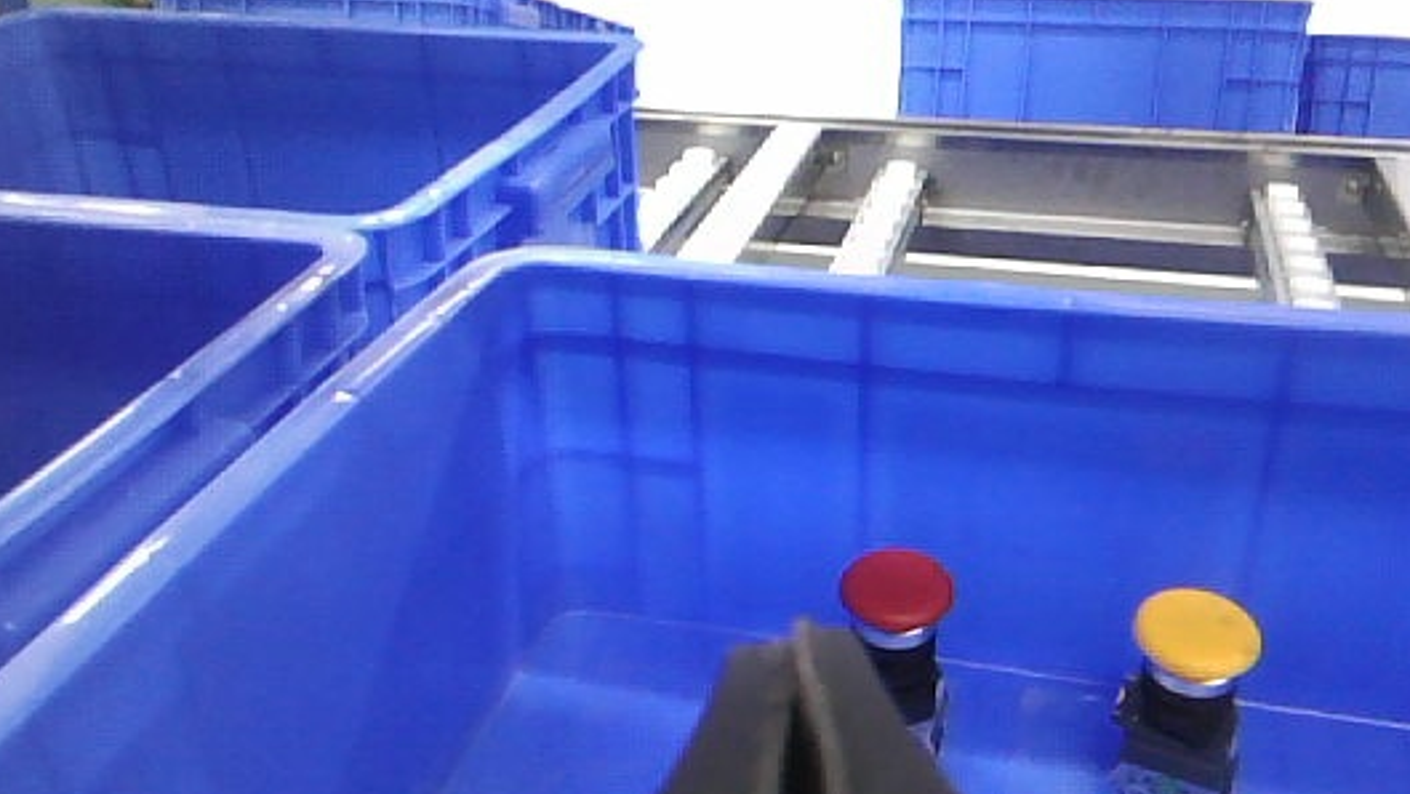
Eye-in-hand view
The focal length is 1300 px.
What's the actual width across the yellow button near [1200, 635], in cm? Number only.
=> 3.7
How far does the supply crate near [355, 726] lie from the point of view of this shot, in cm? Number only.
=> 39.0
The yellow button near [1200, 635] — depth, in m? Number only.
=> 0.401
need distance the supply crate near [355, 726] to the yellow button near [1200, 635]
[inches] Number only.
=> 10.1
